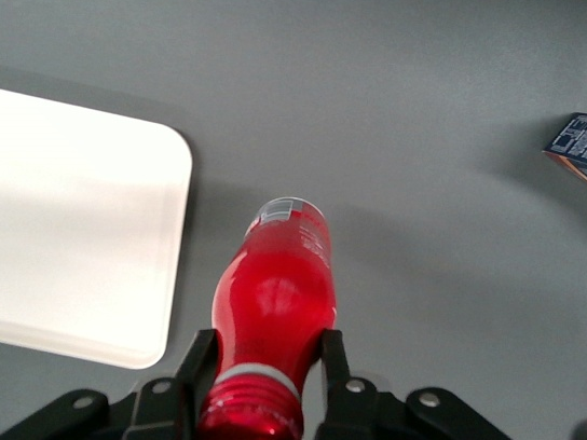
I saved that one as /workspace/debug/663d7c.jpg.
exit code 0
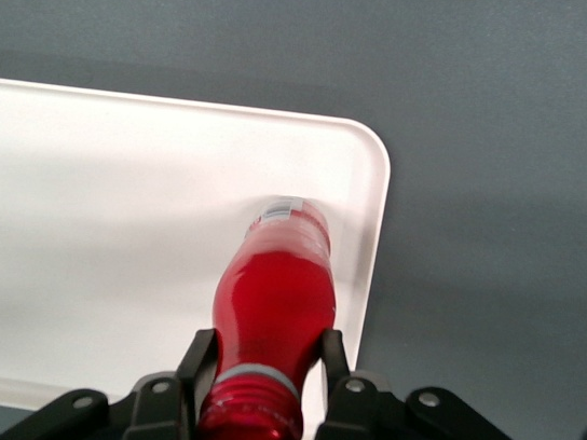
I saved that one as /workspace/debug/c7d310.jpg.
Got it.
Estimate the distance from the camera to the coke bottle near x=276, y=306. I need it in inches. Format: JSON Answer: {"value_in": 5.8}
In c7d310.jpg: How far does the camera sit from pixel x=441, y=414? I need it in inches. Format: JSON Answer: {"value_in": 3.7}
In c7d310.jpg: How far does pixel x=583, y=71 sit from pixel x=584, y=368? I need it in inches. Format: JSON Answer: {"value_in": 8.7}
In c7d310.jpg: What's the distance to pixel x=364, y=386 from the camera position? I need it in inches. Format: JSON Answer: {"value_in": 4.2}
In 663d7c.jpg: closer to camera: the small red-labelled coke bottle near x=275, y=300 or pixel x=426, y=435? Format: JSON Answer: {"value": "pixel x=426, y=435"}
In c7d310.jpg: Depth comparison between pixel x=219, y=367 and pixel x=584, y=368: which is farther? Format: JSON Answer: {"value": "pixel x=584, y=368"}
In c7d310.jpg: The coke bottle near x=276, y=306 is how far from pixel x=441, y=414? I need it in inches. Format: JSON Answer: {"value_in": 2.7}
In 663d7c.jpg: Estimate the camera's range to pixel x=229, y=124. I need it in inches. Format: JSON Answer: {"value_in": 15.1}
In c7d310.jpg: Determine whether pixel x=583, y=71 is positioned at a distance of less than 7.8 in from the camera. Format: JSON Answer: {"value": false}
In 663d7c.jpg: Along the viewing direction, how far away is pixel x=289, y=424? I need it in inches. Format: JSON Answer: {"value_in": 4.3}
